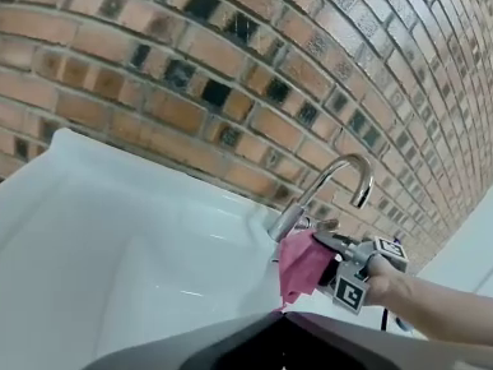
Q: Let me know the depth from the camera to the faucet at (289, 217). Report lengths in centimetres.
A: Its depth is about 43.2 cm.
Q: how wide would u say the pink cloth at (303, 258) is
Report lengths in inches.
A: Around 3.7 in across.
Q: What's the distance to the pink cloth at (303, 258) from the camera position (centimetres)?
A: The camera is 38.0 cm from the pink cloth at (303, 258).
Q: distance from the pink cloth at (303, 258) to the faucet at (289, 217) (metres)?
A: Roughly 0.100 m.
